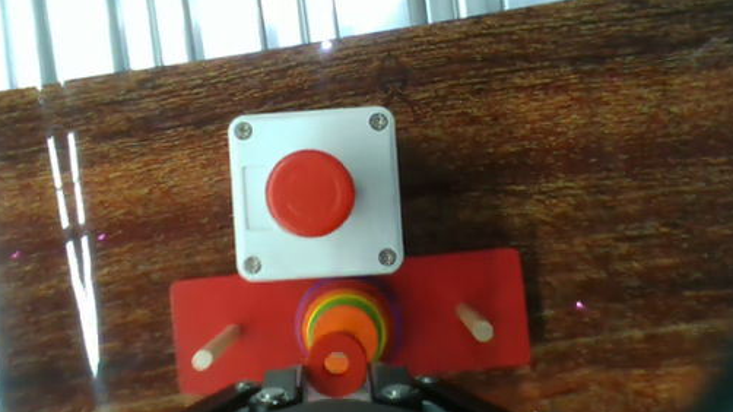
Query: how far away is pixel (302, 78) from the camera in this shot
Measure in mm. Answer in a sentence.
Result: I'd say 348 mm.
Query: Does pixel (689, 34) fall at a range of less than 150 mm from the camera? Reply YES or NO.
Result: NO.
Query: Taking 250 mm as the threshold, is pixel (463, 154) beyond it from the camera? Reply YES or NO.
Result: YES.
